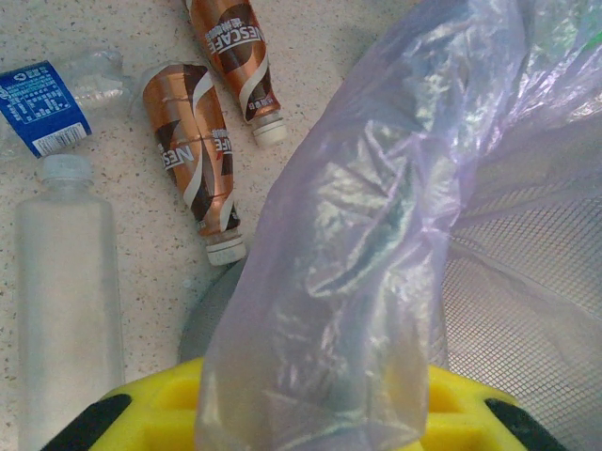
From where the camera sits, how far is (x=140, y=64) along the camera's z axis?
330 mm

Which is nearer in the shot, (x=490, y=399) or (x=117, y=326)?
(x=490, y=399)

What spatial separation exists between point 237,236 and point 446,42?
25.7cm

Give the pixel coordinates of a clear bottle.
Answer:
(66, 282)

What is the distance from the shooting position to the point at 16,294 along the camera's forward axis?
26.0 cm

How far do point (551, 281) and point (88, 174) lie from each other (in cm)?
32.2

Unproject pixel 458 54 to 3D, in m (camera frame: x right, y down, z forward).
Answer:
(0.034, -0.037, 0.079)

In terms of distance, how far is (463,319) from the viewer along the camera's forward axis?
0.28 metres

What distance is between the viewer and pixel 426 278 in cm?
6.2

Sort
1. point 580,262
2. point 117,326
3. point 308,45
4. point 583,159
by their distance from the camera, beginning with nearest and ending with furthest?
1. point 583,159
2. point 580,262
3. point 117,326
4. point 308,45

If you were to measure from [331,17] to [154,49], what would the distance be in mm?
222

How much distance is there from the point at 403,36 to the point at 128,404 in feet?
0.30

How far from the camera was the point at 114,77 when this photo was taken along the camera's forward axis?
0.27 meters

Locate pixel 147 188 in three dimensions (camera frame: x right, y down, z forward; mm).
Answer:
(-132, -31, 313)

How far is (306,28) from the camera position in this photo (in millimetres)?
423

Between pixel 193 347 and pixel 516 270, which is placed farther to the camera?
pixel 193 347

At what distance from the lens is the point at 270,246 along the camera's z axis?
6.6cm

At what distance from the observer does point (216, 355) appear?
6.2 cm

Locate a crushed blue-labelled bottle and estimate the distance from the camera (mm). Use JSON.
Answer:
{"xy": [47, 88], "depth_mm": 240}
